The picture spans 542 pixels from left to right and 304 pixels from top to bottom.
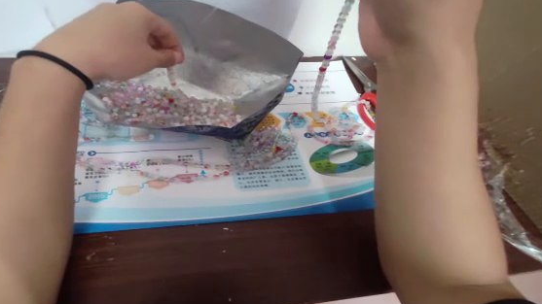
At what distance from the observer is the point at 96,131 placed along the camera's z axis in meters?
0.317

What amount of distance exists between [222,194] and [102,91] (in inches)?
8.27

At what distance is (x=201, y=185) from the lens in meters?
0.311

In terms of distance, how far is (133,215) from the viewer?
0.906ft

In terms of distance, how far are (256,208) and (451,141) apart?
0.183m

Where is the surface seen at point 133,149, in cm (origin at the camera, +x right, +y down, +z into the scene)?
(-15.0, -0.3, 31.7)

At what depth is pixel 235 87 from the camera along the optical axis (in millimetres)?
380

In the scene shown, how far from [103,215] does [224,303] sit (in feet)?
0.482

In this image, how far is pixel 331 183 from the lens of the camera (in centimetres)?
34.5

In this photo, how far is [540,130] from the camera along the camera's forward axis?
0.348 meters

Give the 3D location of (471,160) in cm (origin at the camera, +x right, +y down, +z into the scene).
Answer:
(11.8, 0.7, 20.9)

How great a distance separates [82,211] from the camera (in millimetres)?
267

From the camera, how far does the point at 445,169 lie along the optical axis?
8.11 inches

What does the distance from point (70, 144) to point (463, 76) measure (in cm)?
23.0

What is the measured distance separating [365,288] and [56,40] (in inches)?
13.85

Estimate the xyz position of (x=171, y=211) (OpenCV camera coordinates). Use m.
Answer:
(-0.096, 0.076, 0.288)

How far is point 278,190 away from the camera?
0.327 metres

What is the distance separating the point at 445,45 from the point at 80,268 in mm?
323
